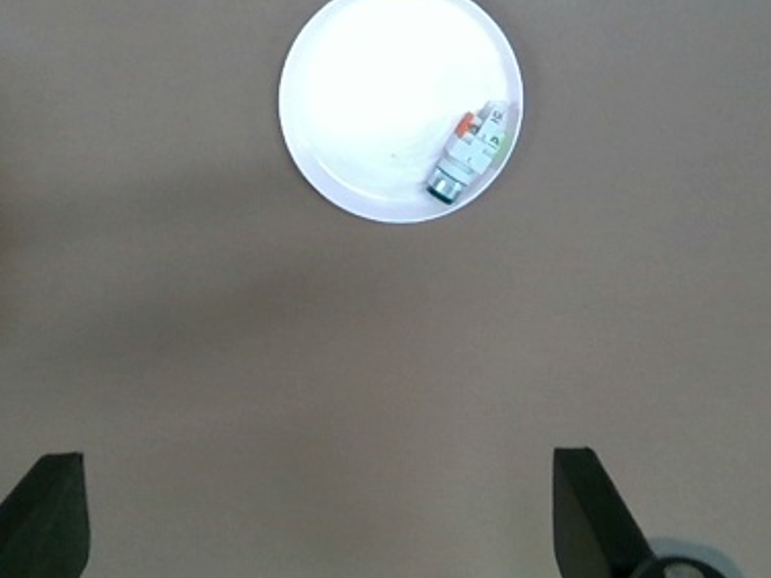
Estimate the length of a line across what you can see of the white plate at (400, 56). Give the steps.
True size ≈ 18.5 cm
Opposite edges: (279, 101), (521, 101)
Size in pixels = 521 - 279 = 242 px
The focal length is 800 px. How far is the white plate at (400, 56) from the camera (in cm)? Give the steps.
Distance = focal length · true size / size in pixels = 800 · 18.5 / 242 = 61.2 cm
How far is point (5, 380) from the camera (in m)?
0.665
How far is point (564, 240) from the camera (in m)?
0.636
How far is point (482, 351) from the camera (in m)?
0.653
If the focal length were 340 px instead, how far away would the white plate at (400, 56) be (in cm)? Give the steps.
Distance = focal length · true size / size in pixels = 340 · 18.5 / 242 = 26.0 cm
